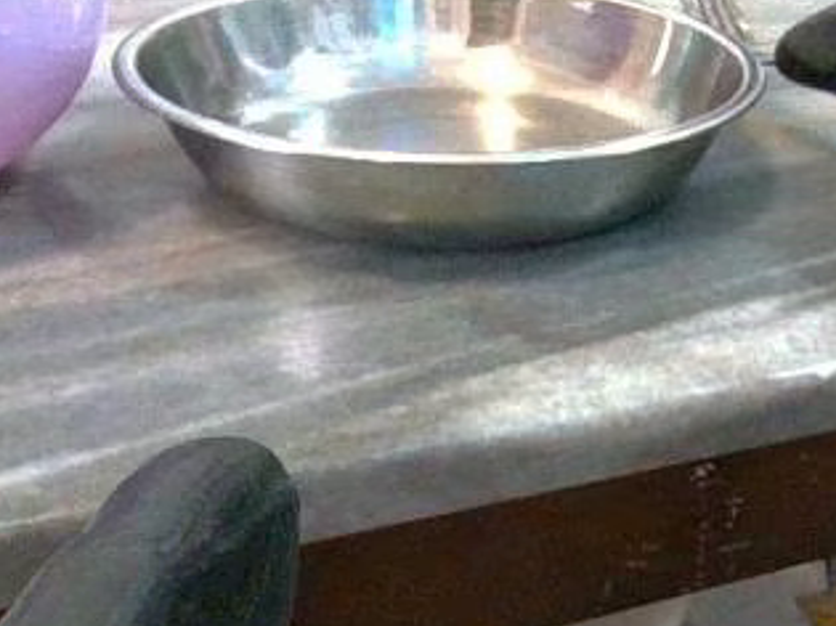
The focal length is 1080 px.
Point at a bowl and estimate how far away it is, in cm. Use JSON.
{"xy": [465, 115], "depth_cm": 30.1}
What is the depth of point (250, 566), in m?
0.086
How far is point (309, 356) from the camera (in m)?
0.206
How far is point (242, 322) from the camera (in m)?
0.215
